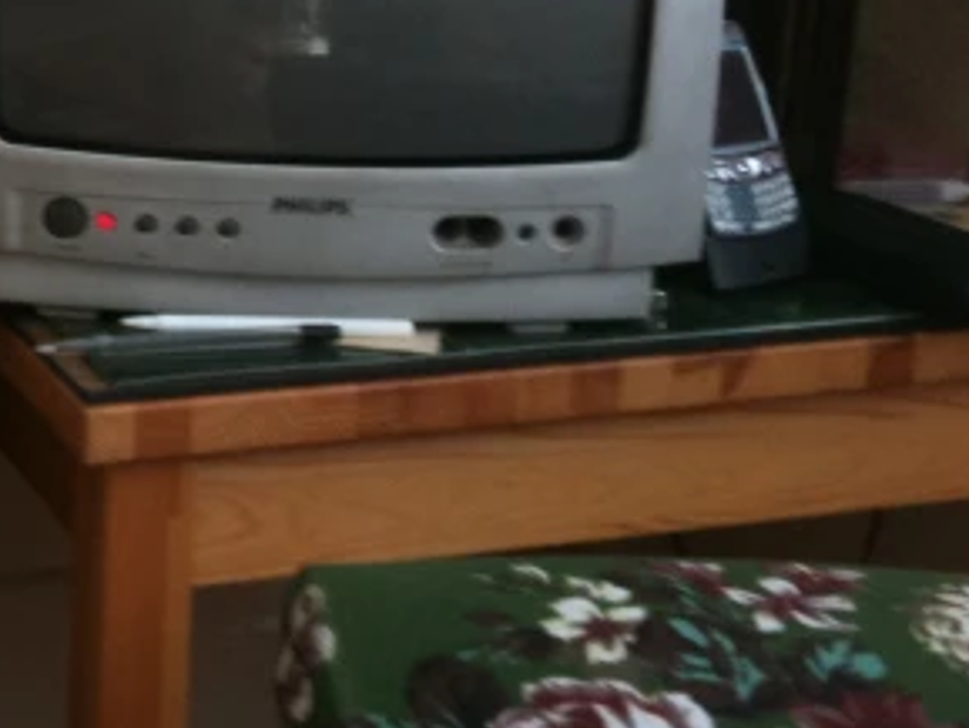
The range from the camera to point (407, 142) is 1.59 metres.
From the lens, point (300, 320) is about 1.60 metres away.
The scene depth at point (320, 246) is 1.59 metres.
From the lens, the black cordless phone near (749, 182) is about 1.68 metres away.
